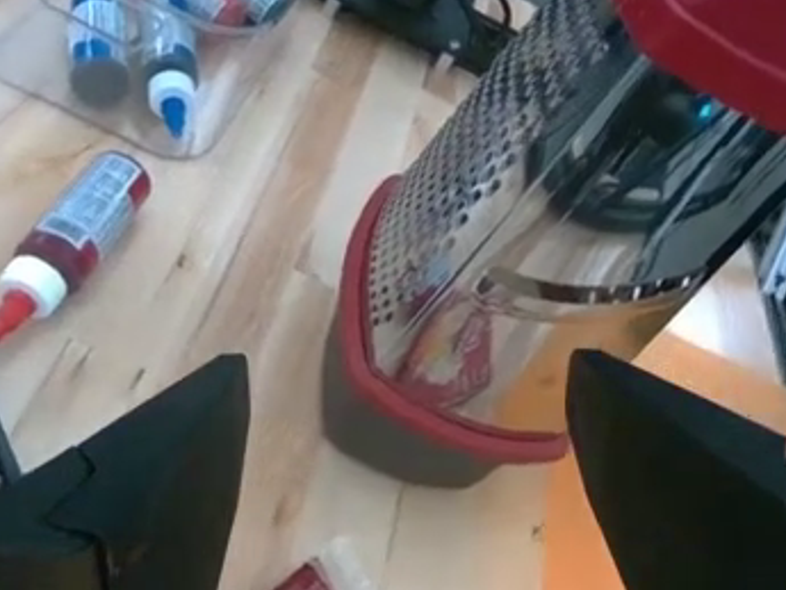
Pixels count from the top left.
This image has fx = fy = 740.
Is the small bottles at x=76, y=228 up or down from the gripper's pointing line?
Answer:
Down
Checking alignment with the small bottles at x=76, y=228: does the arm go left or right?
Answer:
Left
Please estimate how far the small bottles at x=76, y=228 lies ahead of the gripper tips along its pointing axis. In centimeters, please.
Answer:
23.6 cm
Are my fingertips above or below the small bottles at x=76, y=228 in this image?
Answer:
Below
